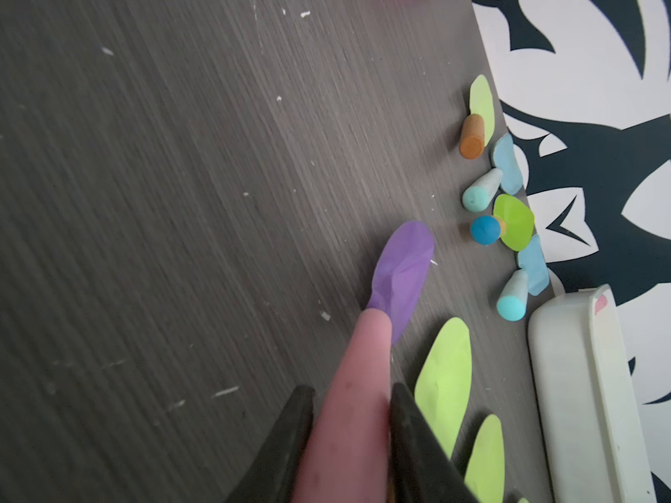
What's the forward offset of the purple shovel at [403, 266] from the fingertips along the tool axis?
Approx. 7.7 centimeters.
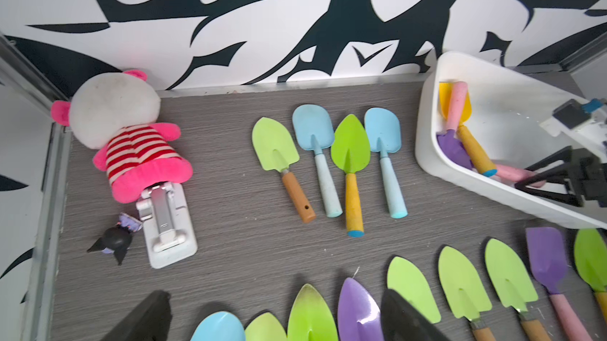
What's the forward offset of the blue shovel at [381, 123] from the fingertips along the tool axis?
Approx. 39.1 centimeters.
